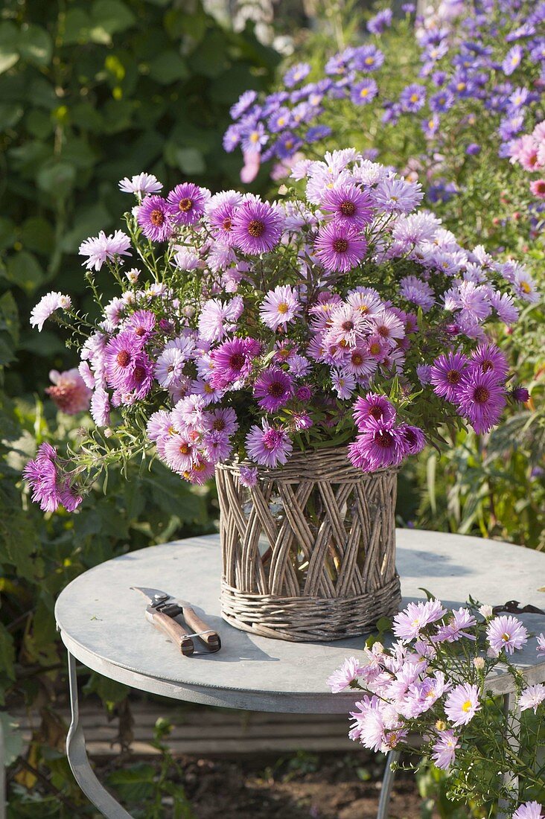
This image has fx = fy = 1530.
Straight-line distance, the pale pink aster flower located at x=417, y=619 to the bouquet of asters located at x=283, y=329? Answer in feet. A rough figure will do.
Answer:
~1 foot
What is the distance between the camera and the bouquet of asters located at x=283, y=329? Answer in feet. A rough figure will do.
Answer:
~5 feet
Need depth of the woven willow basket located at x=308, y=548 from the camera. Answer in feet. A rough figure will do.
Answer:
~5 feet
The magenta aster bloom located at x=481, y=399 — depth? Answer in feet. A rough figure will do.
Answer:
~5 feet
Depth reading at the pale pink aster flower located at x=417, y=619? Answer in feet. A rough figure will do.
Answer:
~5 feet
